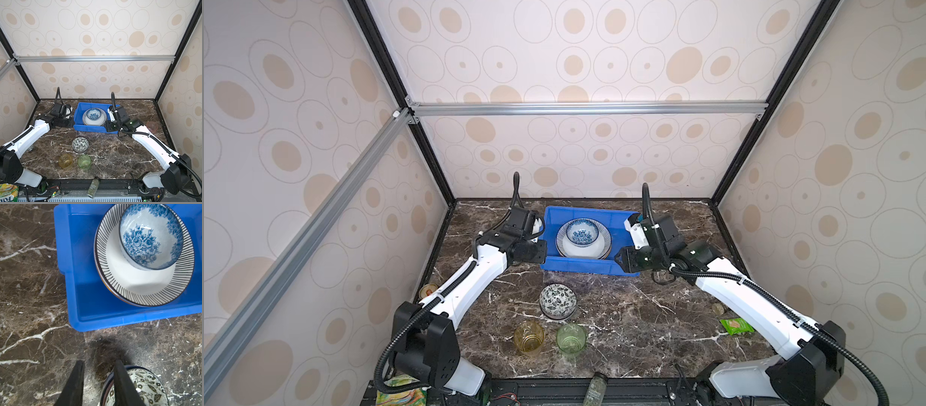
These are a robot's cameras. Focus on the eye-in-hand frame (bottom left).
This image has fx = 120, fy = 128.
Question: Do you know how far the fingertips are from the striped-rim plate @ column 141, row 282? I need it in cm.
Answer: The gap is 19.6 centimetres.

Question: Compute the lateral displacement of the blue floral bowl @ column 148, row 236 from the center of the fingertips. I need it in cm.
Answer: Maybe 10.6 centimetres to the right.

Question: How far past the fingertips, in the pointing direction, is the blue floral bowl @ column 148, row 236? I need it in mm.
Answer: Estimated 208 millimetres.

